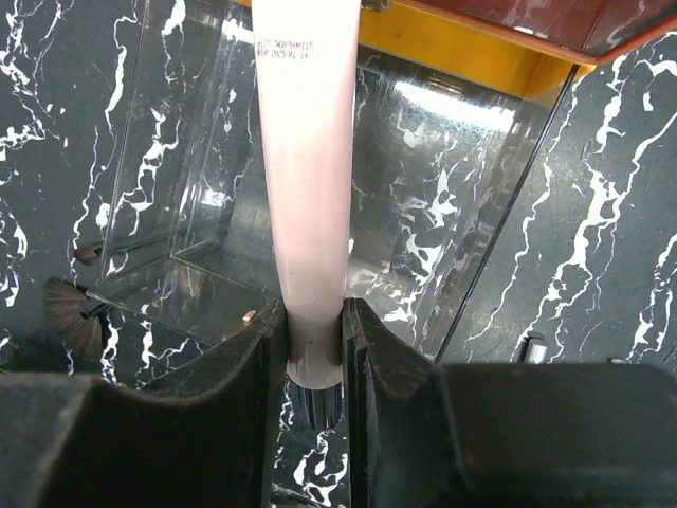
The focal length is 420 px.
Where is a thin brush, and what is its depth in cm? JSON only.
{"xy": [74, 312], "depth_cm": 35.0}
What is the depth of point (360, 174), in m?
0.294
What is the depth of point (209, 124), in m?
0.305
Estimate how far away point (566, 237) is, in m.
0.279
